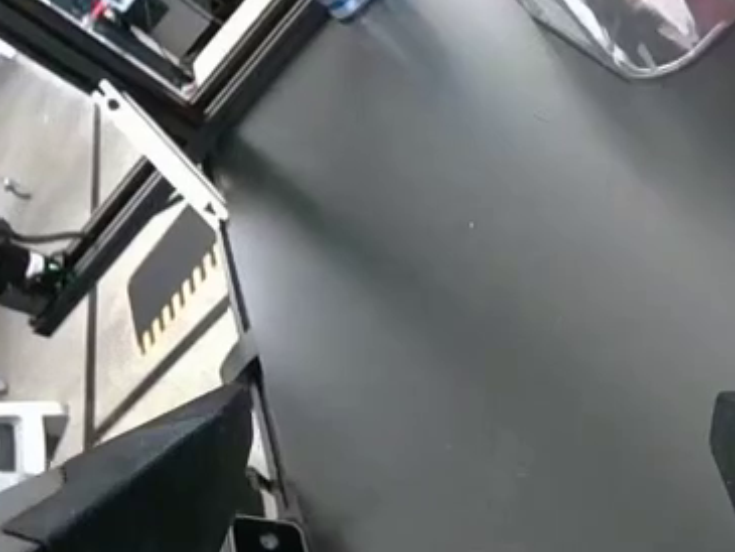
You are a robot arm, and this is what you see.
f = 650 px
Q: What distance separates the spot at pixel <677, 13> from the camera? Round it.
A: 0.29 metres.
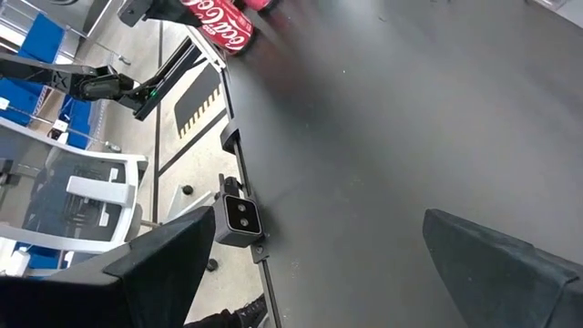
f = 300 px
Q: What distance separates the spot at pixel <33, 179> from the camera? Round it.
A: 1.25 metres.
